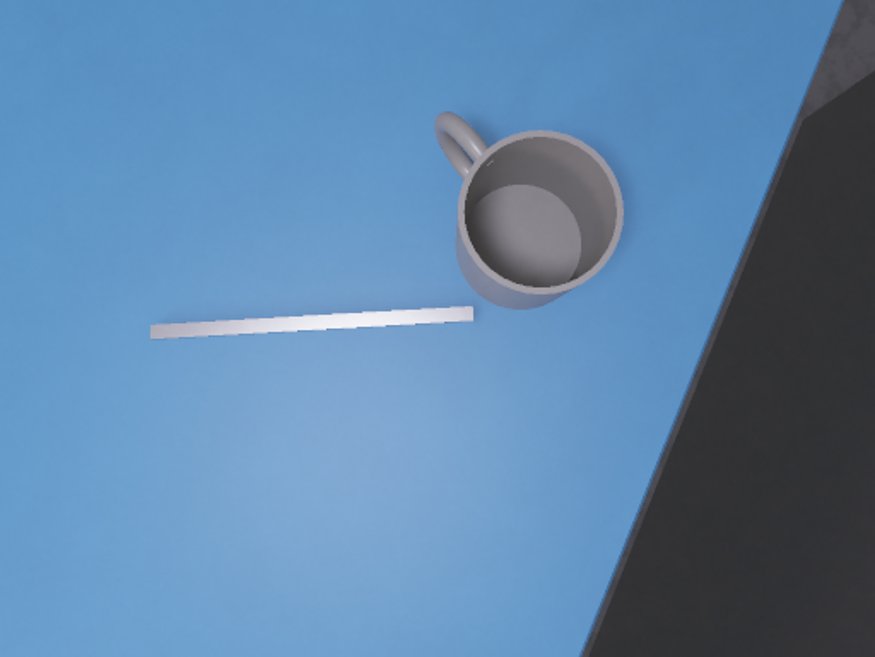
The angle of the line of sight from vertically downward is 3°.
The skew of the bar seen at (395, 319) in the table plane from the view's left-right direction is 3°.
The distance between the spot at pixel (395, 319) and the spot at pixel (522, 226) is 9 cm.
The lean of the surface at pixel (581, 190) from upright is 0°.
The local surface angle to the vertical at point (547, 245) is 90°.
